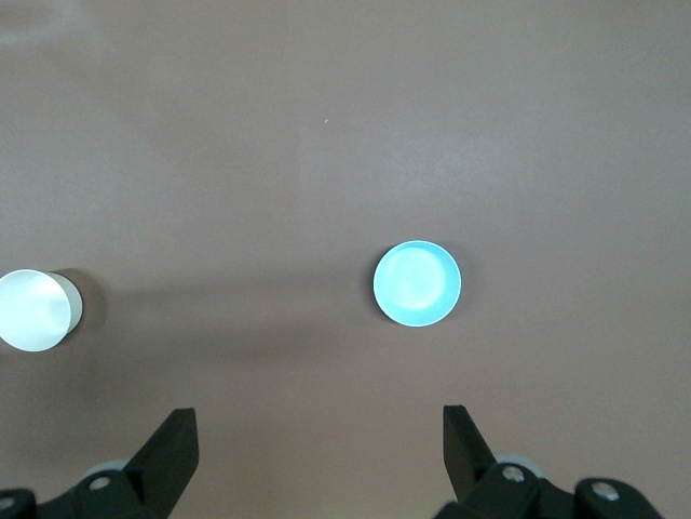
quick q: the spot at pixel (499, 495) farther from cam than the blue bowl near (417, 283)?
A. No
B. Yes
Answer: A
